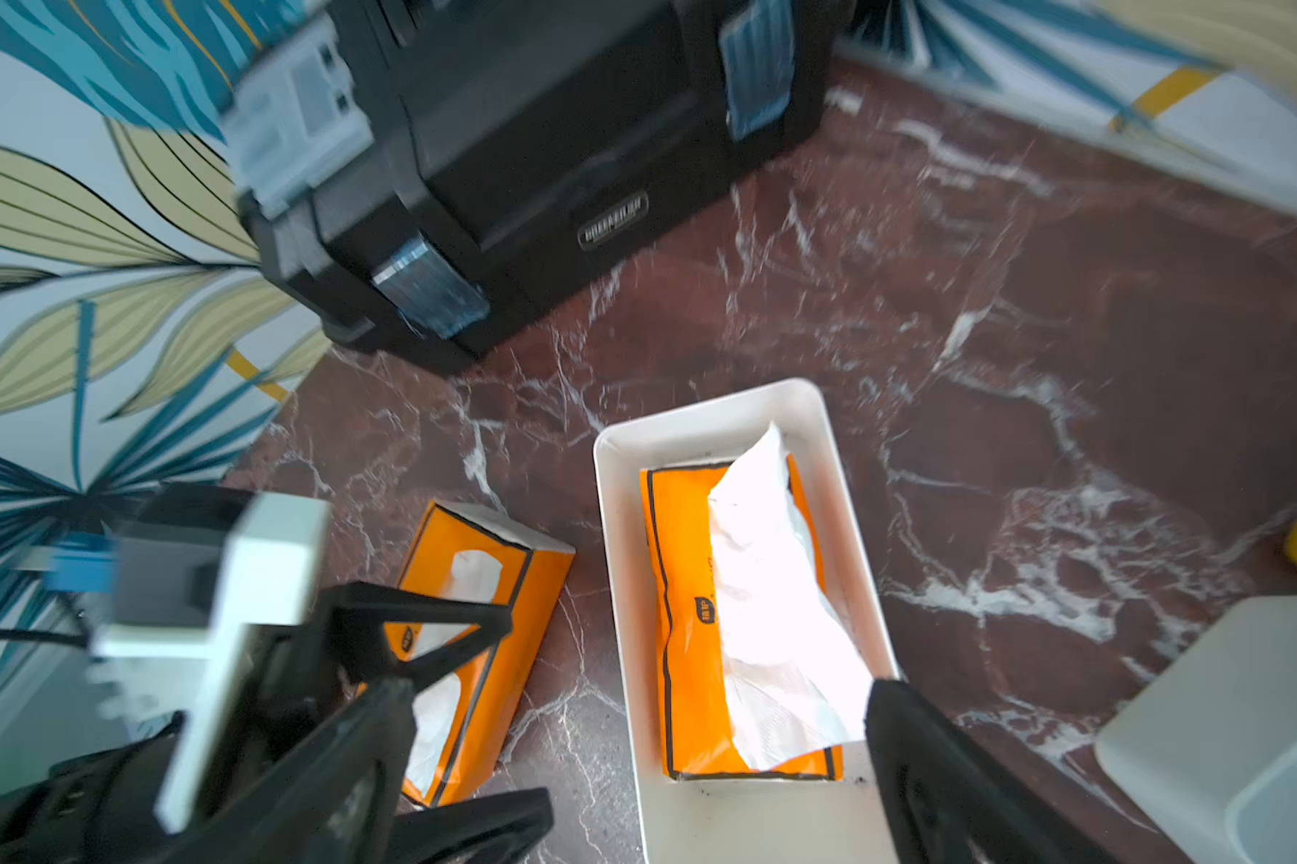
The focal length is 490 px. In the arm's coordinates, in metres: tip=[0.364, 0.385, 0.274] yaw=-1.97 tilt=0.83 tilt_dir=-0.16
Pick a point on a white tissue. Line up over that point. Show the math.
White tissue: at (769, 601)
Where the gripper would land: (715, 649)
Error right in the image ≈ 0.029 m
Error up in the image ≈ 0.022 m
Image right, in the arm's axes = (cos(yaw), sin(yaw)) = (cos(-1.97), sin(-1.97)) = (-0.389, -0.921)
Image up, in the arm's axes = (-sin(yaw), cos(yaw)) = (0.921, -0.389)
Move = error right × image right + error up × image up = 0.029 × (-0.389, -0.921) + 0.022 × (0.921, -0.389) = (0.009, -0.035) m
New position = tip + move = (0.364, 0.385) + (0.009, -0.035) = (0.373, 0.350) m
Length of the move = √(0.009² + (-0.035)²) = 0.036 m
Already lined up (within 0.02 m)? 0.036 ≥ 0.02, so no
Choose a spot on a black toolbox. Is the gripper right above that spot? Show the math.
Black toolbox: at (551, 150)
Where the gripper would land: (715, 649)
Error right in the image ≈ -0.083 m
Error up in the image ≈ 0.269 m
Image right, in the arm's axes = (cos(yaw), sin(yaw)) = (cos(-1.97), sin(-1.97)) = (-0.389, -0.921)
Image up, in the arm's axes = (-sin(yaw), cos(yaw)) = (0.921, -0.389)
Move = error right × image right + error up × image up = -0.083 × (-0.389, -0.921) + 0.269 × (0.921, -0.389) = (0.280, -0.028) m
New position = tip + move = (0.364, 0.385) + (0.280, -0.028) = (0.644, 0.357) m
Length of the move = √(0.280² + (-0.028)²) = 0.281 m
Lined up (within 0.02 m)? 0.281 ≥ 0.02, so no
